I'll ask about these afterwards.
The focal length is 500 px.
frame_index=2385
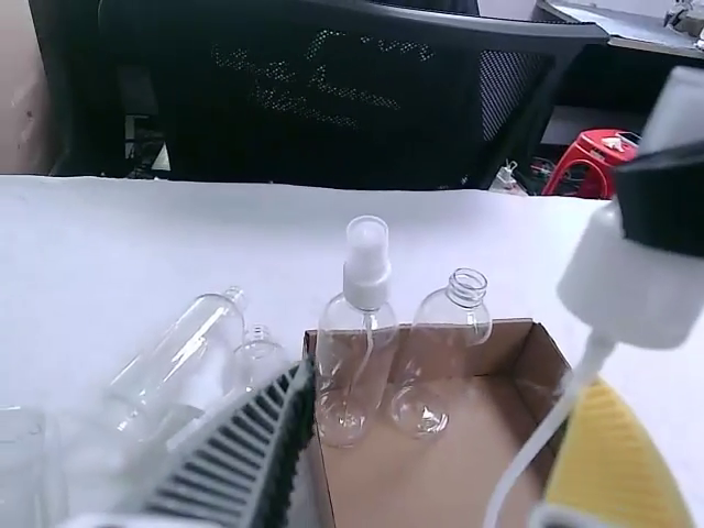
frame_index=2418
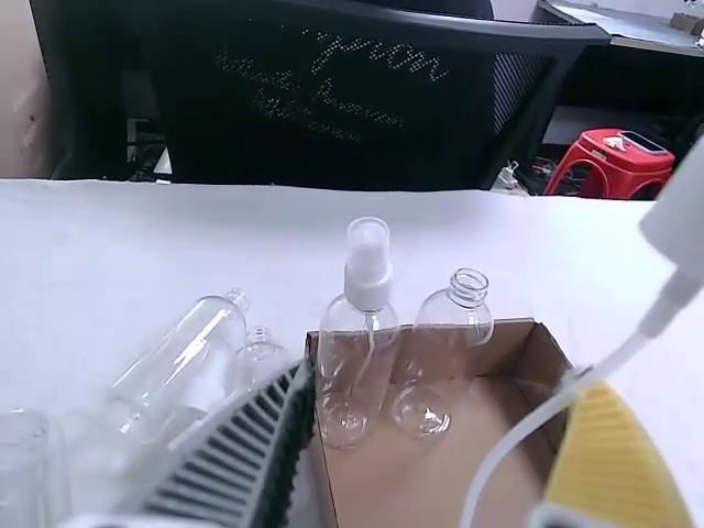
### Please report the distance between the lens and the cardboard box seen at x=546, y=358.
Looks like 0.302 meters.

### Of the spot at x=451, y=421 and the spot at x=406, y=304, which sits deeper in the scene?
The spot at x=406, y=304, it's more distant.

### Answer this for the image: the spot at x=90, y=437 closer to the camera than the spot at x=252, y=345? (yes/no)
Yes

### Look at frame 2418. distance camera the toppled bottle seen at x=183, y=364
0.281 meters.

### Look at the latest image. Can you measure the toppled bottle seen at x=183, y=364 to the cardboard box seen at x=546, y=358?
Looks like 0.214 meters.

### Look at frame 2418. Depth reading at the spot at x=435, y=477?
I'd estimate 0.265 meters.

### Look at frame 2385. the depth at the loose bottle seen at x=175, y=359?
About 0.281 meters.

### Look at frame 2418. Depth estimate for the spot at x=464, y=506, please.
I'd estimate 0.260 meters.

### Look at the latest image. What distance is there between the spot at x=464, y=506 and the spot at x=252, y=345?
About 0.145 meters apart.

